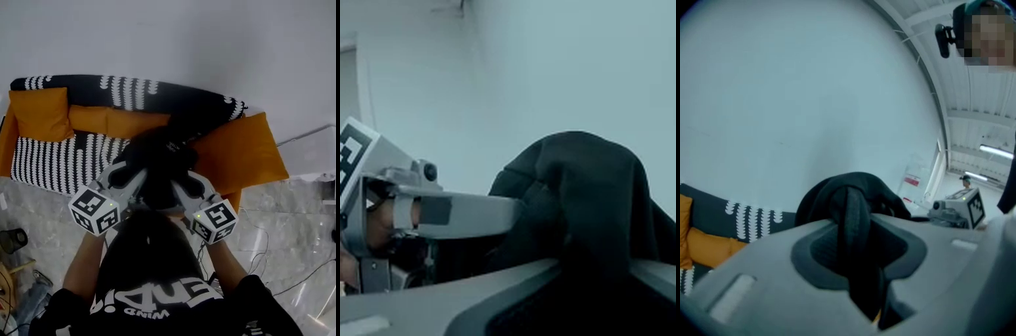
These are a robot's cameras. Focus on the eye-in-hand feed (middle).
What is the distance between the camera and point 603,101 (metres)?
Maybe 0.829 metres.
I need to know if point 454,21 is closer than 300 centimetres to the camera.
Yes
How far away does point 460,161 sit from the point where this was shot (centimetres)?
The depth is 231.1 centimetres.
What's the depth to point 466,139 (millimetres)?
Maybe 2336 millimetres.
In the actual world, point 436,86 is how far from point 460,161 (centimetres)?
Close to 80.4 centimetres.
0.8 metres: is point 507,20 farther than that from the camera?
Yes
